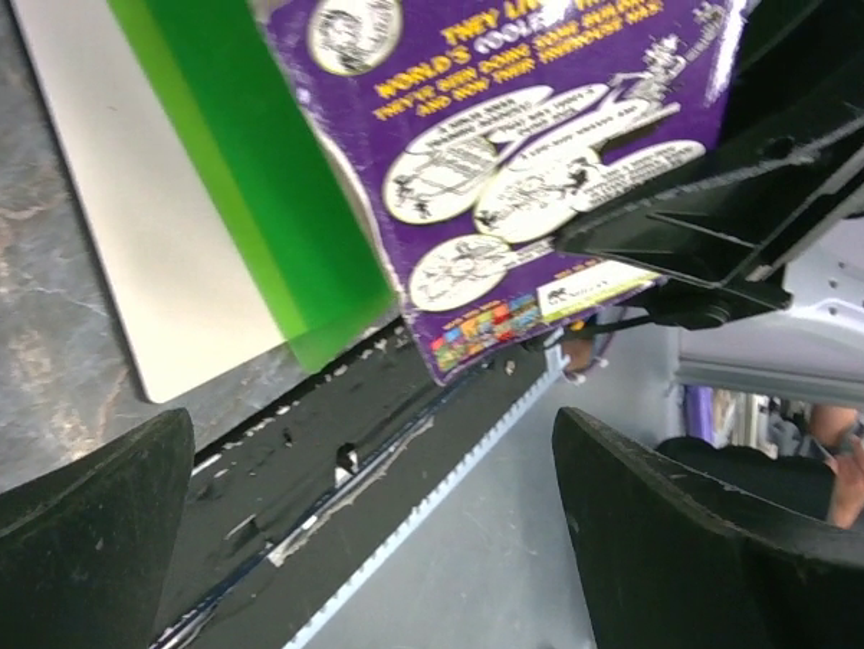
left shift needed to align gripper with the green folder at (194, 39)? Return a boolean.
true
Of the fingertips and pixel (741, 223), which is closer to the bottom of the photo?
the fingertips
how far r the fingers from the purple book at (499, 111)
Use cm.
10.0 centimeters
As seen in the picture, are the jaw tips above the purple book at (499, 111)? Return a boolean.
false
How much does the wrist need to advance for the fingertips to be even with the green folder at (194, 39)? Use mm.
152 millimeters
